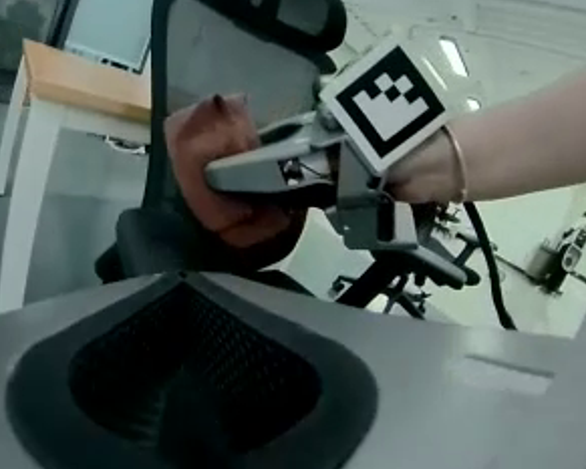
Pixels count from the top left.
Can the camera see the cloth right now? yes
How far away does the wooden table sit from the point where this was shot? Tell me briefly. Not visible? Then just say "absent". Roughly 0.370 m.
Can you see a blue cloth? no
